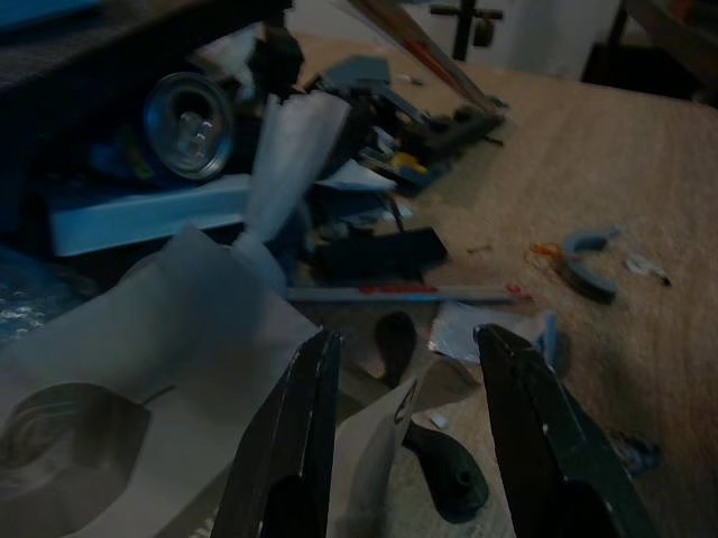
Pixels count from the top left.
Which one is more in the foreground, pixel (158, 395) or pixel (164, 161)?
pixel (158, 395)
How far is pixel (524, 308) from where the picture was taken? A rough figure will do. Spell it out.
ten inches
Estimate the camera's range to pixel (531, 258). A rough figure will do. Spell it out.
twelve inches
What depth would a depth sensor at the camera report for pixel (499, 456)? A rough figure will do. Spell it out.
four inches
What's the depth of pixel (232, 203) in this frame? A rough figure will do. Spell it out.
nine inches
